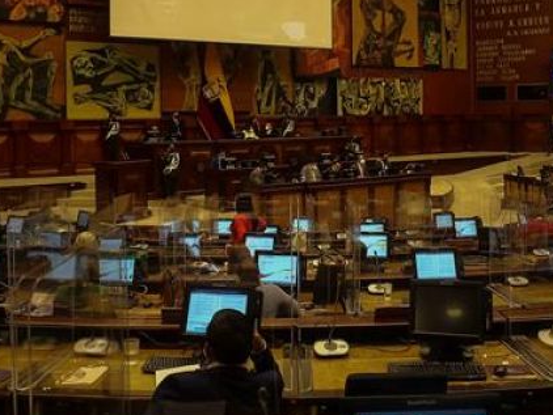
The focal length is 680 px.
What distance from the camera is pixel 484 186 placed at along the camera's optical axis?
1564 cm

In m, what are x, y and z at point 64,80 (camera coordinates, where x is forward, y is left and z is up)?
(13.75, 4.30, 2.62)

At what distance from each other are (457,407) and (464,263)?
446 cm

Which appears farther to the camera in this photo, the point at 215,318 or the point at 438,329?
the point at 438,329

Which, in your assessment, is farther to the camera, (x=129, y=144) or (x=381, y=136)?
(x=381, y=136)

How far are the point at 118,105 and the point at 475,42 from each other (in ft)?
37.8

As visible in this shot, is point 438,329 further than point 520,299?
No

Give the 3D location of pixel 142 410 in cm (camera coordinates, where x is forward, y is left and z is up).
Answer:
(356, 67, -100)

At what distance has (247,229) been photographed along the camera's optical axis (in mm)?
7691

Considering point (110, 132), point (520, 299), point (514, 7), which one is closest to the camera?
point (520, 299)

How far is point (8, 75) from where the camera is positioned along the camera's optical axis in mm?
13214

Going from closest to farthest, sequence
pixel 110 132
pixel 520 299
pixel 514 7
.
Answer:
pixel 520 299 → pixel 110 132 → pixel 514 7

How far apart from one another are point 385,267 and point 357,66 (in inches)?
475

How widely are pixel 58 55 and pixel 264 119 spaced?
5.03 m

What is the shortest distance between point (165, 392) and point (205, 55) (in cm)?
1318

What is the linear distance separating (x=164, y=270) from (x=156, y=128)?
8500 millimetres

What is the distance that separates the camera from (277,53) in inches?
655

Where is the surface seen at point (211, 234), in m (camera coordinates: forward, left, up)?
(7.72, 0.72, -0.28)

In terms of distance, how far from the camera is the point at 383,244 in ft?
22.4

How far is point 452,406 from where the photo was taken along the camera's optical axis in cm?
207

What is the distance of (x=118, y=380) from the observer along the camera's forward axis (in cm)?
344

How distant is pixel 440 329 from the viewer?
426cm

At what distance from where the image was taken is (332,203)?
38.0ft
